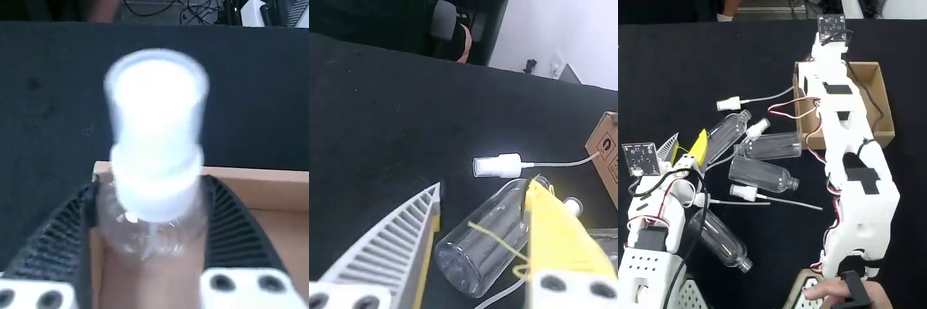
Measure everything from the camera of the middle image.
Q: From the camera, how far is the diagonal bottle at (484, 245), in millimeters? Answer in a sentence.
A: The depth of the diagonal bottle at (484, 245) is 183 mm.
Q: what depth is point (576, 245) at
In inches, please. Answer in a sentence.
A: Point (576, 245) has a depth from the camera of 3.6 in.
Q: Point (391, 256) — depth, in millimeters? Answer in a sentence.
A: The distance between the lens and point (391, 256) is 90 mm.
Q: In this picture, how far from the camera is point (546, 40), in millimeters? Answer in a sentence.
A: Relative to the camera, point (546, 40) sits at a depth of 1801 mm.
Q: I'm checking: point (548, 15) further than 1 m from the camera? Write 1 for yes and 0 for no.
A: 1
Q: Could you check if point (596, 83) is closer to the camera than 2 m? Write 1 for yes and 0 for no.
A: 1
